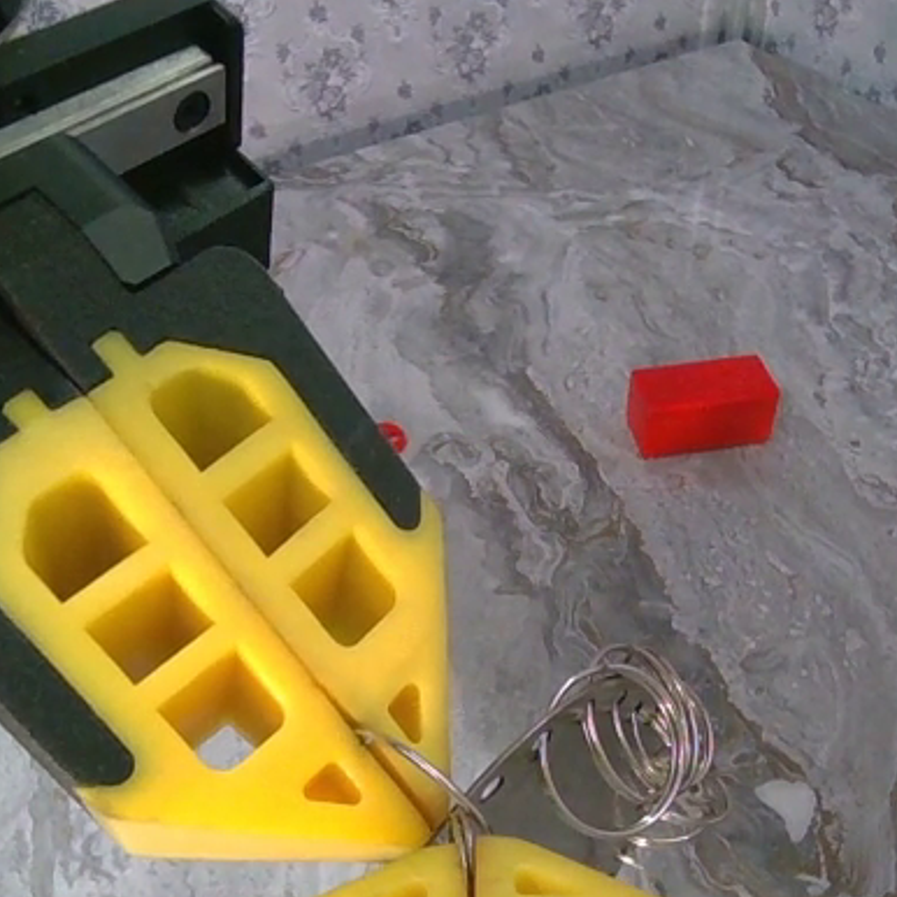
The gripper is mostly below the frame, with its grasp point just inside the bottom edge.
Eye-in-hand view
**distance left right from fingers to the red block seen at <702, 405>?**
105 millimetres right

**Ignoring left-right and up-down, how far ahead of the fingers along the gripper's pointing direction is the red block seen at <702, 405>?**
312 millimetres

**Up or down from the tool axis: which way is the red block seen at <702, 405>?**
down

